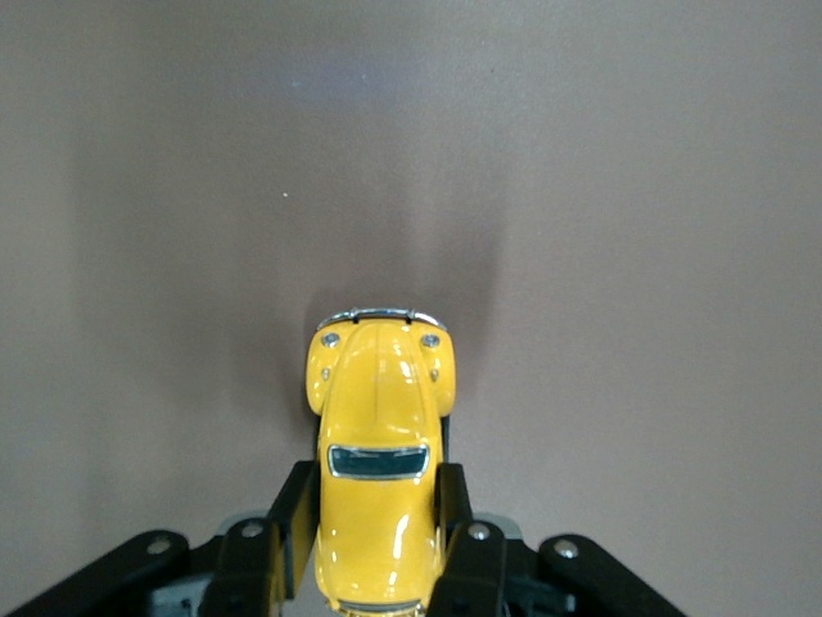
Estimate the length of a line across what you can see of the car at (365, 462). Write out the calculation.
Real size ≈ 3.5 cm
Opposite edges: (320, 462), (439, 462)
Size in the image = 439 − 320 = 119 px
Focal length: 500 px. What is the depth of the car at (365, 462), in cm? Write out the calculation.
Depth = focal length × real size / size in the image = 500 × 3.5 / 119 = 14.7 cm
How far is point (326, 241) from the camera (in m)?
0.161
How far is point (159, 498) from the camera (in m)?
0.171
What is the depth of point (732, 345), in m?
0.179
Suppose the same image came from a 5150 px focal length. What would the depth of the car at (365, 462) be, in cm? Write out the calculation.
Depth = focal length × real size / size in the image = 5150 × 3.5 / 119 = 151.5 cm
